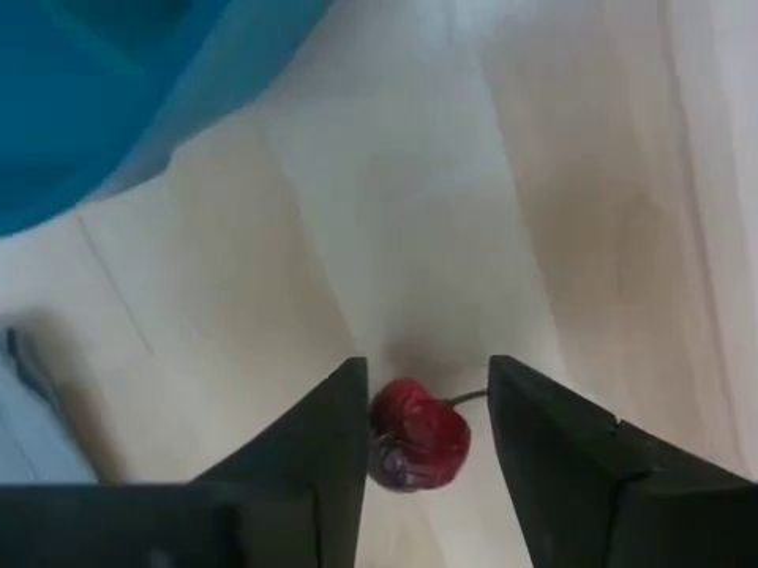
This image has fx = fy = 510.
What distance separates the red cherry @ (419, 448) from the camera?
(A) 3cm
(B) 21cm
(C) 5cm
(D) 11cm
D
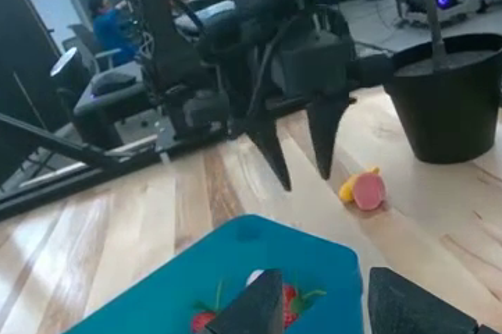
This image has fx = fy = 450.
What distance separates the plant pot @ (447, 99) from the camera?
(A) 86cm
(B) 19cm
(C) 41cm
C
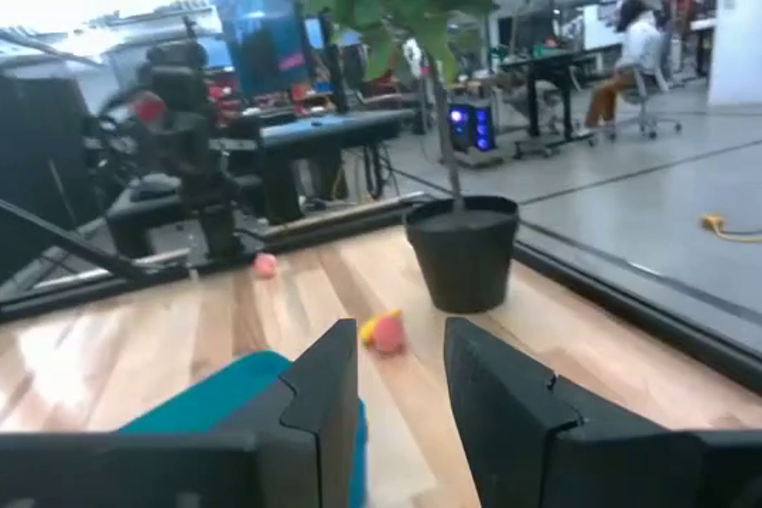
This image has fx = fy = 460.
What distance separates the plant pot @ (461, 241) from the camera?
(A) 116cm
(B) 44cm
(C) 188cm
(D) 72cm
B
